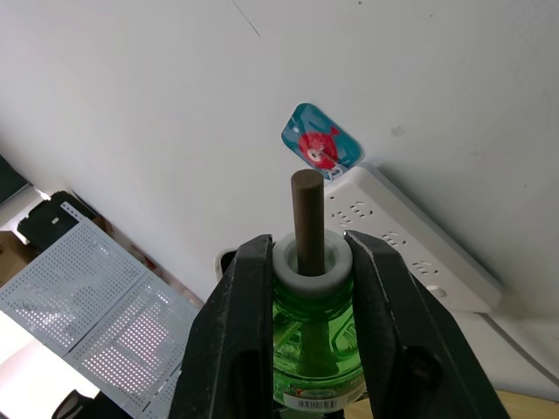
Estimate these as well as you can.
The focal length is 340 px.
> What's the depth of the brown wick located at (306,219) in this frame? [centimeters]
7.9
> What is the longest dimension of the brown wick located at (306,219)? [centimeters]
2.6
